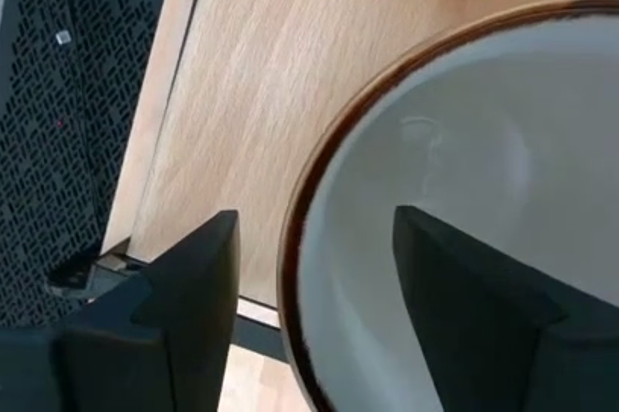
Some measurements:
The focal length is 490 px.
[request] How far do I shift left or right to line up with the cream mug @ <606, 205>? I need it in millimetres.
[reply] 80 millimeters right
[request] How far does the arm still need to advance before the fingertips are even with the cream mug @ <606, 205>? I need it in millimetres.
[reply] 20 millimeters
